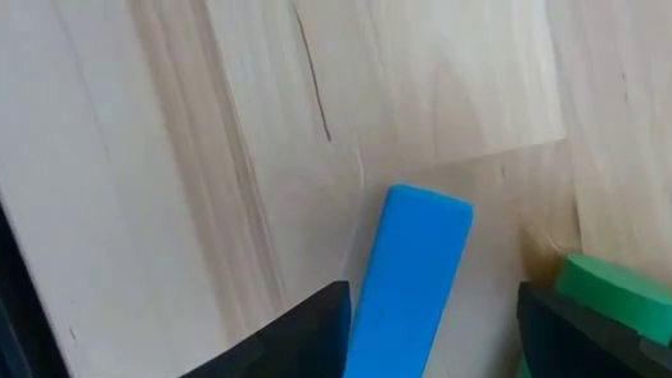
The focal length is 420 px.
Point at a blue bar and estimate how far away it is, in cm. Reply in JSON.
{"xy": [409, 309], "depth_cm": 11.9}
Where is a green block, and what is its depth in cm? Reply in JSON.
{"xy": [619, 302], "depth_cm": 10.2}
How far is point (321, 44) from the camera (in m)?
0.122
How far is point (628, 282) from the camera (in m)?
0.110
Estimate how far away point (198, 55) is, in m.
0.127
